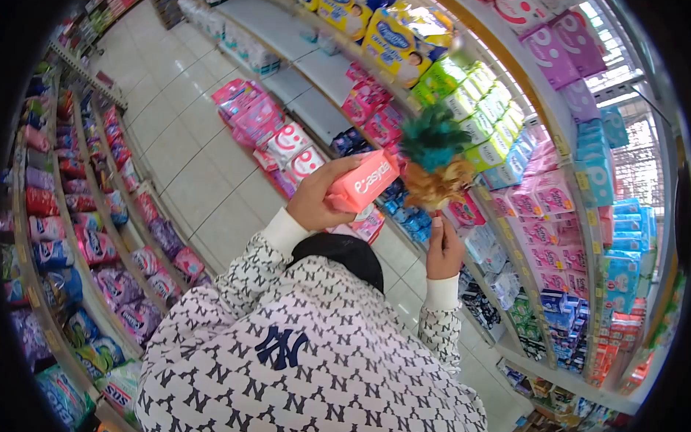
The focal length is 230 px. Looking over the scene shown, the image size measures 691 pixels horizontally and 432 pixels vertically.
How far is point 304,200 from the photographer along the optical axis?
0.33 meters

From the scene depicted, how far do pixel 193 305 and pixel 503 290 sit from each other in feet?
4.07

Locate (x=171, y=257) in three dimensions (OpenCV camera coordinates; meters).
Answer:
(-0.847, 0.198, 0.846)

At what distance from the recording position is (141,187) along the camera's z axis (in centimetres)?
88.3

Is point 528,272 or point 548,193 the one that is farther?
point 528,272

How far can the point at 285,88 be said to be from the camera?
47.49 inches

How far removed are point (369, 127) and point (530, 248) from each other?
2.670 feet

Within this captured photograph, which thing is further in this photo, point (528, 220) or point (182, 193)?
point (182, 193)

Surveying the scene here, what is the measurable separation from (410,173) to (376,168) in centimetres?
5.3

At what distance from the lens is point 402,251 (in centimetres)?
137.0

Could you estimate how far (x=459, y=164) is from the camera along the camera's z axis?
12.10 inches

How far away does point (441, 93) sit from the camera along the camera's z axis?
1.622 feet

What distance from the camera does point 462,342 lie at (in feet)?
4.82

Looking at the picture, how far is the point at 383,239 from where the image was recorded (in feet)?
4.39

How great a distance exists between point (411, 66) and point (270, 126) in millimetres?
671

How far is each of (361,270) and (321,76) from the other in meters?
0.87

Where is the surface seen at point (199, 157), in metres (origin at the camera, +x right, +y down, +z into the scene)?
(-0.881, -0.357, 1.132)

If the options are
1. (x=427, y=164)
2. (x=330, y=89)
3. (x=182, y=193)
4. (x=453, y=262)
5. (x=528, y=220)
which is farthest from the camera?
(x=182, y=193)

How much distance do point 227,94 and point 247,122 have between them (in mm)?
197

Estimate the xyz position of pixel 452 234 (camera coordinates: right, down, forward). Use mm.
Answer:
(177, 30, 345)

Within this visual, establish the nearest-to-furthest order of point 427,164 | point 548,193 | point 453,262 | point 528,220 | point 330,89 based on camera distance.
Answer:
1. point 427,164
2. point 453,262
3. point 548,193
4. point 528,220
5. point 330,89

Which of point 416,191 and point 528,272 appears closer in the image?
point 416,191

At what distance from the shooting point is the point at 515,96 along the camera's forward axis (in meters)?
0.56
